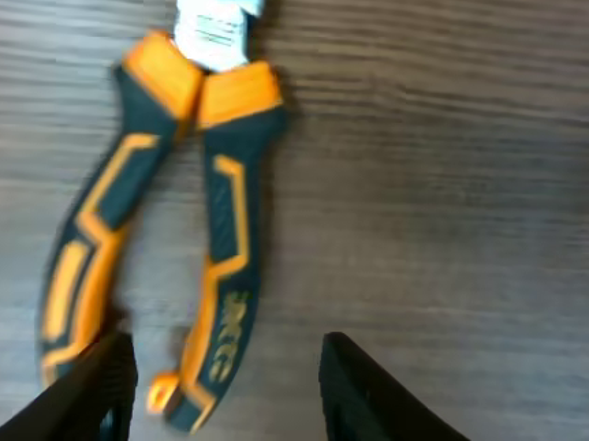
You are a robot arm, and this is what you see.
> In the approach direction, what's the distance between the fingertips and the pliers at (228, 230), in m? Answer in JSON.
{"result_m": 0.022}
